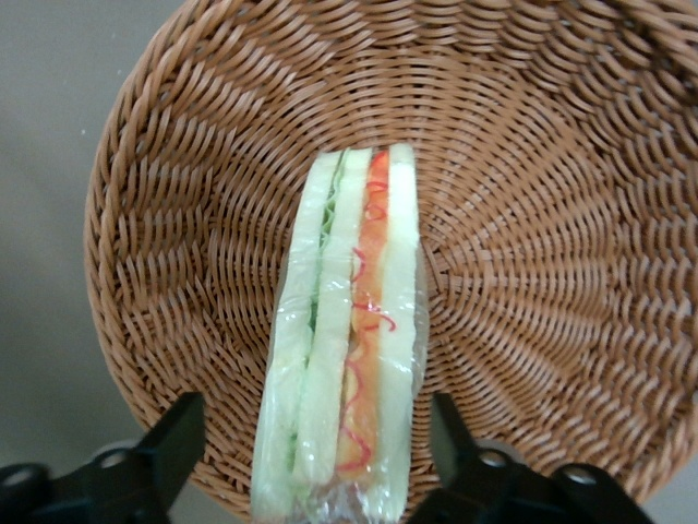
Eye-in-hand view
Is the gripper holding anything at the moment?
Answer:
No, its two black fingers are open and nothing is clearly held between them.
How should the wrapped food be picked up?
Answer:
Grip it gently across its narrow width, because it looks soft and squeezing hard could crush it.
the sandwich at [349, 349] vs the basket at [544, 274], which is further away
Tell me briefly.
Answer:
The basket, I'd say.
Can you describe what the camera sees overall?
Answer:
A round brown woven basket fills most of the view, resting on a plain grey surface. Inside it lies a clear-wrapped item that looks like a sandwich, with white layers and green and orange fillings. Two black gripper fingers reach in from the bottom edge.
